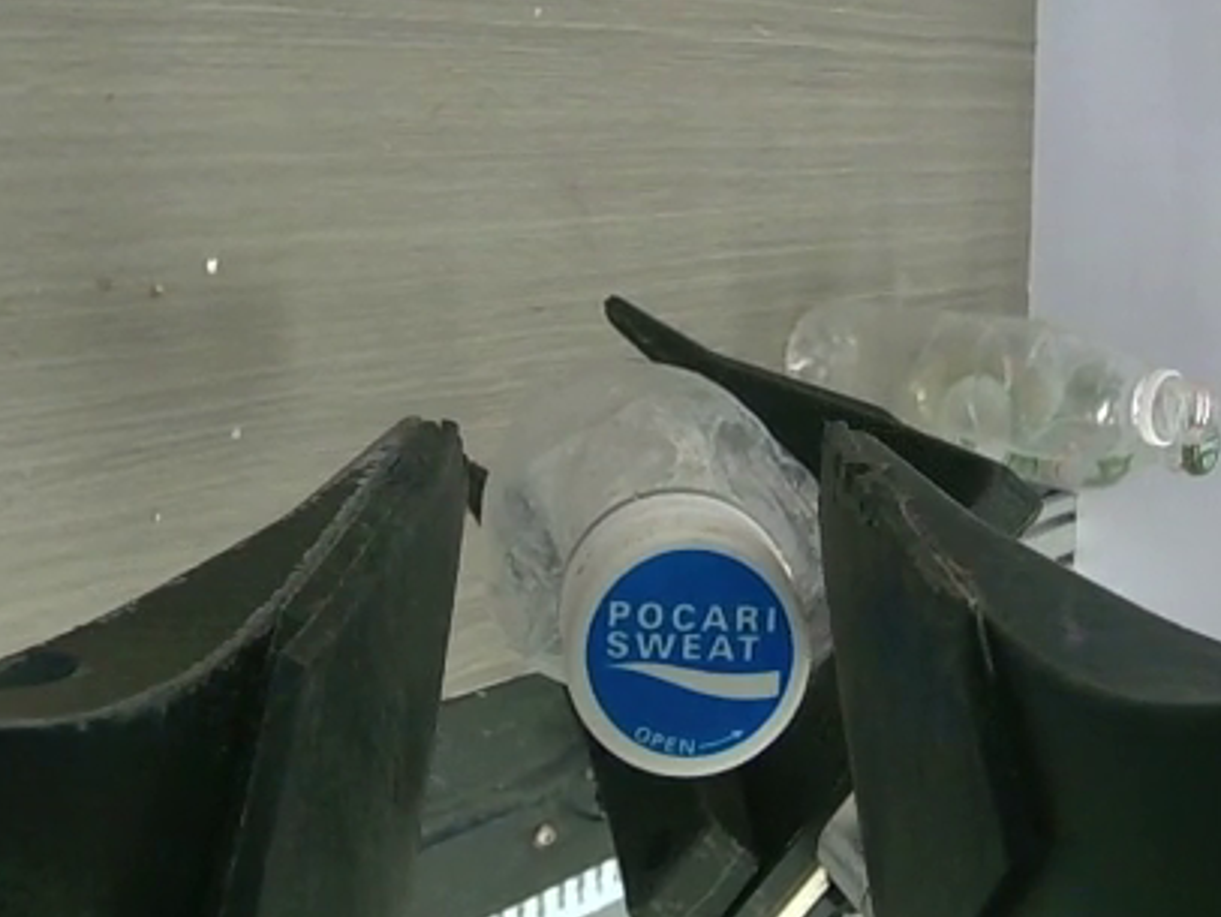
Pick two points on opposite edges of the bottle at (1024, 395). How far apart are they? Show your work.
Actual size: about 20.9 cm
Opposite edges: (808, 314), (1213, 467)
Size in pixels = sqrt((1213 - 808)^2 + (467 - 314)^2) = 433 px
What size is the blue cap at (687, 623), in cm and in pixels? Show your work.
Actual size: about 3.4 cm
Opposite edges: (687, 494), (687, 774)
Size in pixels = 774 - 494 = 280 px
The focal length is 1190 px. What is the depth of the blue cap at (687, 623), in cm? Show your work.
Depth = focal length * actual size / size in pixels = 1190 * 3.4 / 280 = 14.4 cm
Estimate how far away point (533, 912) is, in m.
0.537
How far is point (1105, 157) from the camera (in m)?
0.747
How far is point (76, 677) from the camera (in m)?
0.073
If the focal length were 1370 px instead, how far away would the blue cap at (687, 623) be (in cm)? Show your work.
Depth = focal length * actual size / size in pixels = 1370 * 3.4 / 280 = 16.6 cm
